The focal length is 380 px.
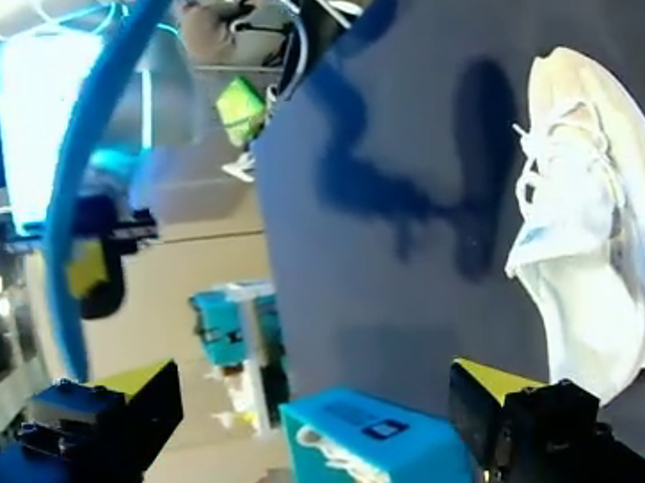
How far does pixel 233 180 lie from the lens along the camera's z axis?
2241 mm

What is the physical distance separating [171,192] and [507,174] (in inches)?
81.42

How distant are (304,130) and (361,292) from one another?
357 mm

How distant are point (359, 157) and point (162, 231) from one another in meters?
1.904

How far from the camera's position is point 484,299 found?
40.9 centimetres

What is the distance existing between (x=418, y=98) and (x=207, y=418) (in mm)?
2552

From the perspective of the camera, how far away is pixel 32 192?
147.0 centimetres

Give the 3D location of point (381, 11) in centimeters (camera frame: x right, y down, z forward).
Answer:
(9.1, -34.7, 48.8)

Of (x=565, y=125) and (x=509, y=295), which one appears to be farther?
(x=509, y=295)

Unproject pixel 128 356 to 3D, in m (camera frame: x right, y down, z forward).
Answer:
(-1.245, 0.755, 2.126)

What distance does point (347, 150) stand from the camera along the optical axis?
63.1cm

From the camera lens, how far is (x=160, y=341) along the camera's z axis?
7.278 ft

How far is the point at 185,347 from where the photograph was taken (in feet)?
7.522

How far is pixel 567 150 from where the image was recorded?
21.5cm

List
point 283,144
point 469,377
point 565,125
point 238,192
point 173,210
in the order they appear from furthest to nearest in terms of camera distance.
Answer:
point 238,192, point 173,210, point 283,144, point 565,125, point 469,377

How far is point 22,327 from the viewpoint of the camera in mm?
4124

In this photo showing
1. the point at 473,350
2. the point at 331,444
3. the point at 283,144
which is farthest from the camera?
the point at 283,144

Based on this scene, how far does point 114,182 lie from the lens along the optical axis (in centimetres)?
36.9

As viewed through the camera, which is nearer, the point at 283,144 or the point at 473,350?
the point at 473,350

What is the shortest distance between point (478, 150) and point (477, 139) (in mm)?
12

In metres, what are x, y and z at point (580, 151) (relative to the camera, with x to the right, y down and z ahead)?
(0.176, -0.059, 0.207)

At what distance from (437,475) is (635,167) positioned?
41.3cm

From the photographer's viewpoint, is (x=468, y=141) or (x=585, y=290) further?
(x=468, y=141)
